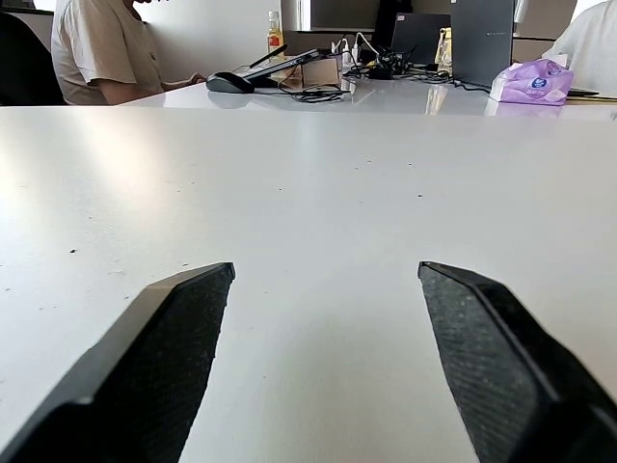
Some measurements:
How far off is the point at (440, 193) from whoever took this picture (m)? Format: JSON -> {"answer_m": 0.23}
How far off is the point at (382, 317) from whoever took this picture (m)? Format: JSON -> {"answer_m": 0.12}
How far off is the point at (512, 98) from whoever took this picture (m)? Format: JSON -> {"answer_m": 0.57}
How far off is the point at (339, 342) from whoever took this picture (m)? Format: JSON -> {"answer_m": 0.11}
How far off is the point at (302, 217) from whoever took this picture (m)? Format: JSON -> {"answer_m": 0.19}
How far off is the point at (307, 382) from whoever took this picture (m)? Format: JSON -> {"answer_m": 0.10}
